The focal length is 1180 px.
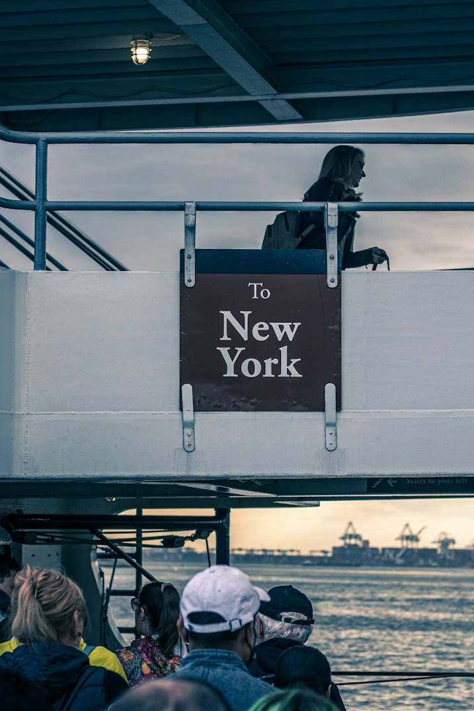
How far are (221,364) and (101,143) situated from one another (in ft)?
5.13

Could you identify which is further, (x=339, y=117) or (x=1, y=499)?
(x=339, y=117)

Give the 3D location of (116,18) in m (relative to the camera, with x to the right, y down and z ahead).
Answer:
(-1.05, -2.92, 10.29)

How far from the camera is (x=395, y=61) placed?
35.5 feet

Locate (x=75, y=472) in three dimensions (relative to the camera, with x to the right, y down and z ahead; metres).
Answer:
(-0.91, 0.66, 6.66)

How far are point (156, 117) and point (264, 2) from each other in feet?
8.09

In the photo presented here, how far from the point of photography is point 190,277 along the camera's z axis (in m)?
6.74

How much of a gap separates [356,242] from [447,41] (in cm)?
385

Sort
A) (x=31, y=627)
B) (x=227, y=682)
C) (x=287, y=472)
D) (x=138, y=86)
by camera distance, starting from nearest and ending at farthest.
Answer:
(x=227, y=682), (x=31, y=627), (x=287, y=472), (x=138, y=86)

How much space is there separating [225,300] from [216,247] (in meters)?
0.32

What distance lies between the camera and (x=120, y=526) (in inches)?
451

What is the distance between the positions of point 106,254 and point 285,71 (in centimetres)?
244

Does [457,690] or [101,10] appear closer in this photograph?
[101,10]

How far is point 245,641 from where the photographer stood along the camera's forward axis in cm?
368

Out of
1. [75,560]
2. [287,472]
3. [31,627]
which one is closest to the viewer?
[31,627]

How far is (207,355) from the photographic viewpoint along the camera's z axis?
6700mm

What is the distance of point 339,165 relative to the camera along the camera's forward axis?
716cm

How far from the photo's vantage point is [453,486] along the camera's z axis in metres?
7.49

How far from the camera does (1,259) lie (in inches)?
423

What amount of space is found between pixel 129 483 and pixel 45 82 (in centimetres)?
495

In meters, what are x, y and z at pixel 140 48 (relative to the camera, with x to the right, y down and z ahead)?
(-0.85, -2.70, 10.44)

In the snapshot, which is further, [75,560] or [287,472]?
[75,560]

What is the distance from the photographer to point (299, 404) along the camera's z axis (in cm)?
664
